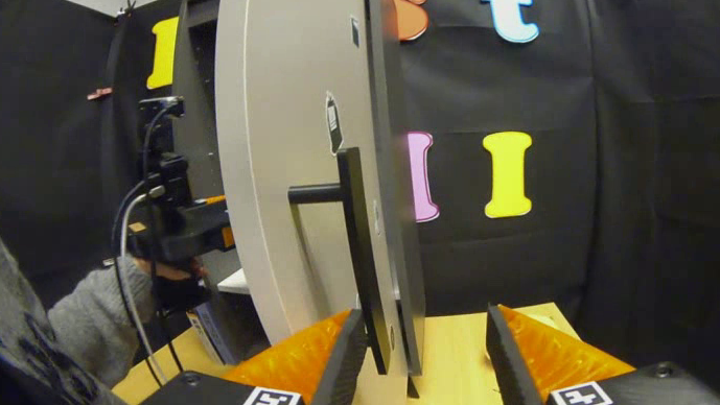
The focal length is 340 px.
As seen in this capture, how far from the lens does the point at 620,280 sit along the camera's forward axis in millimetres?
802

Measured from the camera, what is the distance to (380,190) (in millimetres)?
445

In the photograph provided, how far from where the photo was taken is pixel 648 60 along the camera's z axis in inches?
22.53

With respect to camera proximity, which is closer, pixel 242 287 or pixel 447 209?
pixel 242 287

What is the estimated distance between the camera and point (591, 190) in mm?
875

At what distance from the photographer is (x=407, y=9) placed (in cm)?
84.1

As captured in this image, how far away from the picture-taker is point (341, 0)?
28.1 centimetres

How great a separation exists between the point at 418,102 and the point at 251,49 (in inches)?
33.69

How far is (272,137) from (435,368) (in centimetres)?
74.5

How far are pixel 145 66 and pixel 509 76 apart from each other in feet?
4.14

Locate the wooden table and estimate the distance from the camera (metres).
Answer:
[451, 403], 0.556 metres

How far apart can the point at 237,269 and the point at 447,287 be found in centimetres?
65.6

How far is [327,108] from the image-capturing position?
237 mm

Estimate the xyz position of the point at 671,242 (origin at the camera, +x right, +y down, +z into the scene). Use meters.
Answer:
(0.805, 0.162, 0.604)

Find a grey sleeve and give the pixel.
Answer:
(85, 308)

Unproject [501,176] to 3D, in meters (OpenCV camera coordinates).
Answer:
(0.412, -0.079, 0.921)

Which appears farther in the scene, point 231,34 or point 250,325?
point 250,325

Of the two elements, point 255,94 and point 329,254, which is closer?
point 255,94

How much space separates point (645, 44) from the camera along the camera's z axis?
0.56 meters
